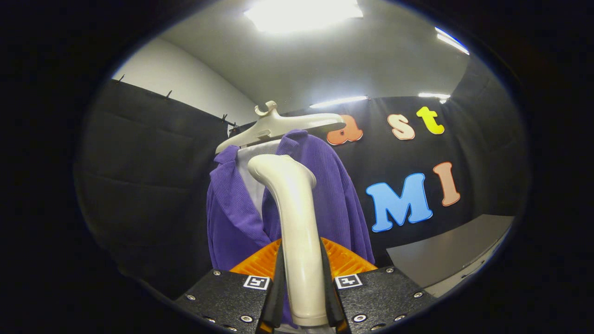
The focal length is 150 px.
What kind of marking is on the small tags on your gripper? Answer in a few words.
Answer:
Black-and-white square marker patterns
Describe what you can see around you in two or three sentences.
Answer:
A purple jacket hangs on a pale hanger in front of me, and a curved, off-white object stands upright between my gripper fingers. Behind it are dark hangings with large colourful letters on them, and a grey surface is off to the right. Bright lights shine from the ceiling.
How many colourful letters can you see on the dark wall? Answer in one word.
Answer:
Five
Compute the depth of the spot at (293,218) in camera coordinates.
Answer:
around 11.8 centimetres
